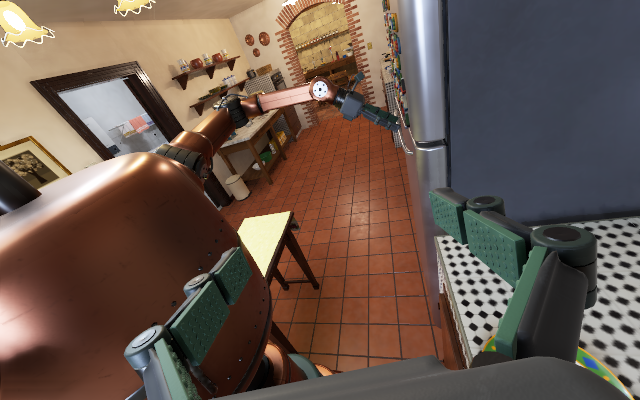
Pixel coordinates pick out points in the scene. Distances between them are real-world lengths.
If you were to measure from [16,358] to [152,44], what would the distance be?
3900 millimetres

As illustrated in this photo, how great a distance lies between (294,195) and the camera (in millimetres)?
3350

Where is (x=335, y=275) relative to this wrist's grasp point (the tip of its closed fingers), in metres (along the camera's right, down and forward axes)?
(0.124, 0.631, 1.858)

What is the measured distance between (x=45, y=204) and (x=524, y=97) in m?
0.96

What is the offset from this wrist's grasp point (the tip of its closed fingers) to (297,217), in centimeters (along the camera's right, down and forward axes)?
(-29.0, 19.2, 272.9)

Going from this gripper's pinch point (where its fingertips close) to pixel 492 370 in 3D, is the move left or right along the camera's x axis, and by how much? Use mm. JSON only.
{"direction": "right", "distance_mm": 16}

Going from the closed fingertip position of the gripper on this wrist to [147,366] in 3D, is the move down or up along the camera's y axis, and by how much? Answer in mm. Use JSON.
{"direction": "down", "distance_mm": 43}

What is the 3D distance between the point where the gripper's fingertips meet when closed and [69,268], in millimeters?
298

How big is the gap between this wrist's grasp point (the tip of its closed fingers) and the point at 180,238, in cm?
29.2

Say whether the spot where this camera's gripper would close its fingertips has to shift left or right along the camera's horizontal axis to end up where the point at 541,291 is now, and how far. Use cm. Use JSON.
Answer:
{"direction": "right", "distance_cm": 5.1}

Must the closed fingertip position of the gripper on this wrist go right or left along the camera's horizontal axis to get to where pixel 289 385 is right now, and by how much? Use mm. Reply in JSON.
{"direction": "left", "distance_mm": 17}

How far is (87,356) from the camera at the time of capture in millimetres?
267

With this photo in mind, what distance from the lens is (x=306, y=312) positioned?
1.84m

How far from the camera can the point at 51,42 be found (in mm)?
2033

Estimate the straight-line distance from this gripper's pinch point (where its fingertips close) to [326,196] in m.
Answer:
2.89

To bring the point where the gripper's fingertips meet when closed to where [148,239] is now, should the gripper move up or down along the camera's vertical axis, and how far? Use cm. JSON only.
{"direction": "down", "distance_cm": 2.8}

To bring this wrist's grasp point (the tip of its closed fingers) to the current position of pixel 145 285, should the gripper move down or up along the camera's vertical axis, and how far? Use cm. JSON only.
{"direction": "down", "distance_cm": 8.6}

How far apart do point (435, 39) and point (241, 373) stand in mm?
845

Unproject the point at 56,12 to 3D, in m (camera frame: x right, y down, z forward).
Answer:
(-2.192, -1.560, 1.939)

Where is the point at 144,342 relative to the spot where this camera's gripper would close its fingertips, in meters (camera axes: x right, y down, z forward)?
(-0.084, 0.035, -0.070)
